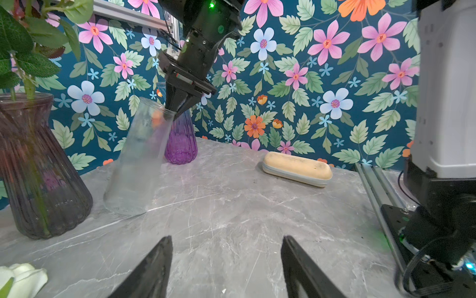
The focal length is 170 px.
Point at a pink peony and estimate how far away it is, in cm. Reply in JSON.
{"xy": [380, 38], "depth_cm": 43.7}
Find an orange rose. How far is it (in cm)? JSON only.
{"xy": [276, 123], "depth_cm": 63.2}
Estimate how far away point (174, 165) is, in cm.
51.5
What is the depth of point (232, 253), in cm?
27.3
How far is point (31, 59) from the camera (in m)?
0.210
